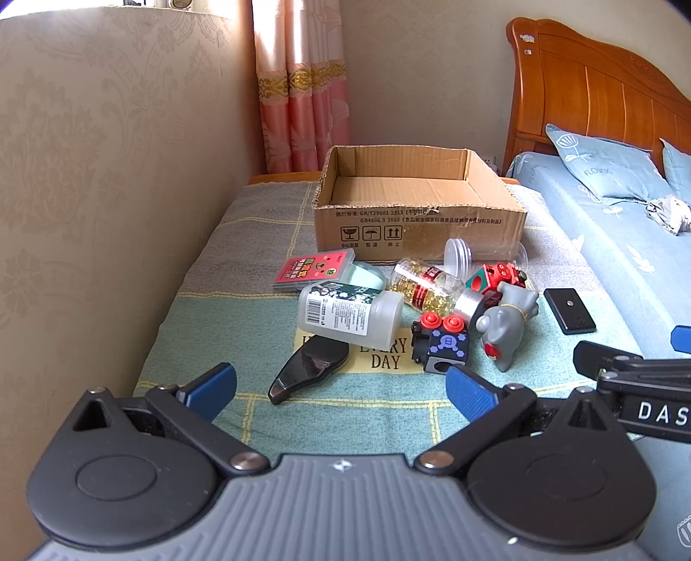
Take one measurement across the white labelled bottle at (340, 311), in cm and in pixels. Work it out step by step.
True span ~ 8.5 cm
Opposite edges: (298, 304), (399, 323)
Apparent span = sqrt((399 - 298)**2 + (323 - 304)**2) = 103 px
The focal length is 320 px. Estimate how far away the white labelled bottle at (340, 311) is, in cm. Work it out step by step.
Depth = focal length * true span / apparent span = 320 * 8.5 / 103 = 26.4 cm
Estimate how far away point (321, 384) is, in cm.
26.7
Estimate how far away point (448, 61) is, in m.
1.032
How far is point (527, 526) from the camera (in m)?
0.036
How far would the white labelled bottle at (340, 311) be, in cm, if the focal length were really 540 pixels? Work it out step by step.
Depth = focal length * true span / apparent span = 540 * 8.5 / 103 = 44.6 cm
